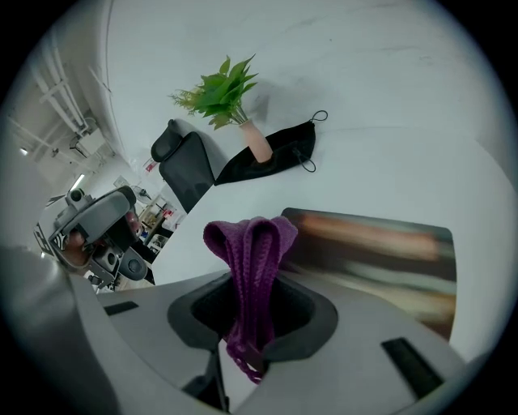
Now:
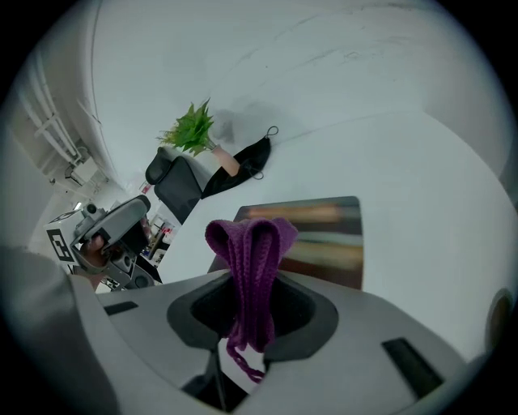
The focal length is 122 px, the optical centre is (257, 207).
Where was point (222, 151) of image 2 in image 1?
[253, 127]
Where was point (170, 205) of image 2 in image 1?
[174, 187]
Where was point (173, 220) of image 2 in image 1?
[177, 204]
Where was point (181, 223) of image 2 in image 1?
[186, 211]
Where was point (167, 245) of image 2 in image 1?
[168, 231]
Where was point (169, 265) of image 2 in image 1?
[166, 267]
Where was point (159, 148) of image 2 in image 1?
[170, 121]
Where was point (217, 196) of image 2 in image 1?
[238, 185]
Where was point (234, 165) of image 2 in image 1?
[265, 148]
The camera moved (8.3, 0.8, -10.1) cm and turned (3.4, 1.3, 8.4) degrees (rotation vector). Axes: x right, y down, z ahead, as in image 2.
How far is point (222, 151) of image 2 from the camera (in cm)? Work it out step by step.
Same point in image 1: (253, 127)
Lens distortion: too large to triangulate
Depth by eye ≈ 42.6 cm
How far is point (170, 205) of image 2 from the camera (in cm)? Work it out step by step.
Same point in image 1: (174, 187)
Lens distortion: too large to triangulate
Depth by eye ≈ 93.5 cm
